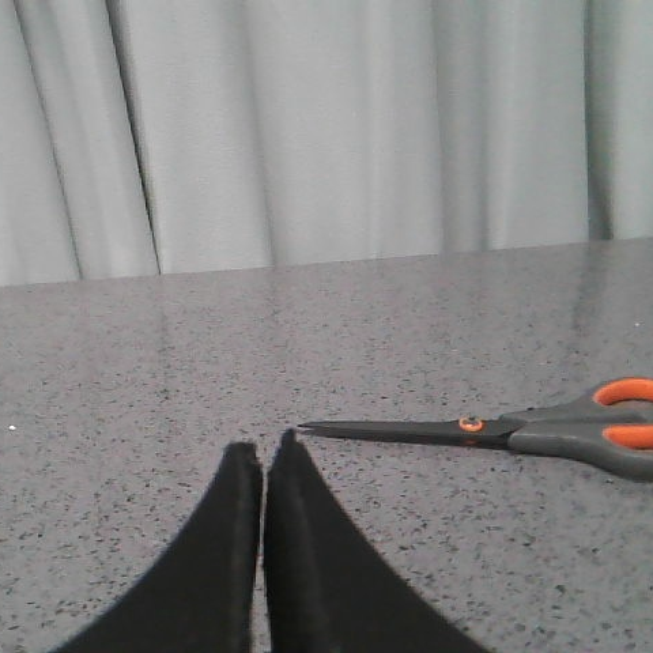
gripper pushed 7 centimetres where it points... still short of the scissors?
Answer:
Yes.
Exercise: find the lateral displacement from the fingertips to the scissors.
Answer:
Right by 16.4 centimetres.
